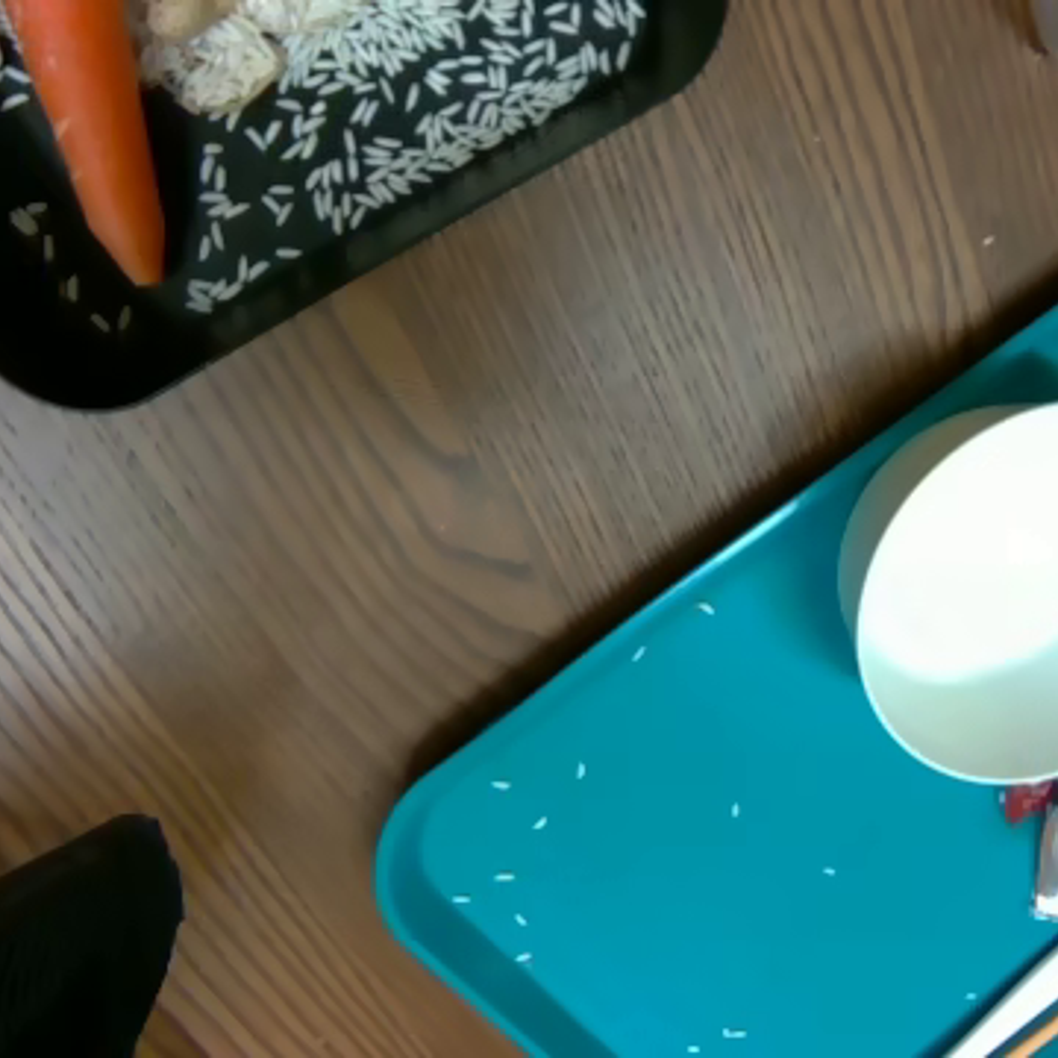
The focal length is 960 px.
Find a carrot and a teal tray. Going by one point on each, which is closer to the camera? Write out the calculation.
Carrot: pixel (110, 113), depth ≈ 21.1 cm
Teal tray: pixel (683, 836), depth ≈ 33.1 cm
Comparison: 21.1 < 33.1
Closer: carrot
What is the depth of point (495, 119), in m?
0.24
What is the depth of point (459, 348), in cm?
26.6
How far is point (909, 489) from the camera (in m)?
0.26
